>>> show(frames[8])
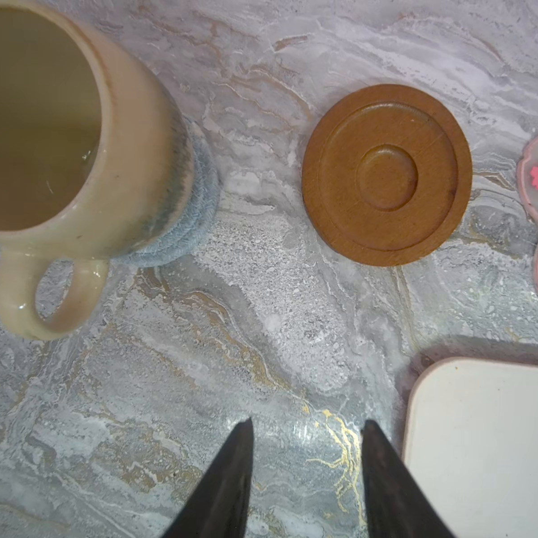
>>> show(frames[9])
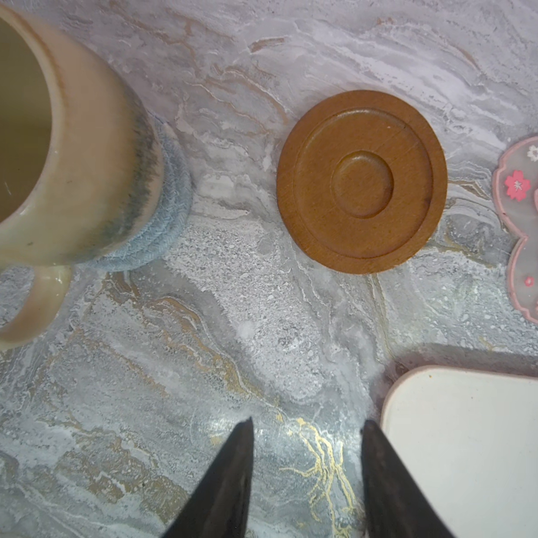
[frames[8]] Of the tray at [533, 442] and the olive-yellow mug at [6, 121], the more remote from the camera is the tray.
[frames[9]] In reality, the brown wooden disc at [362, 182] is 10.8 cm wide.
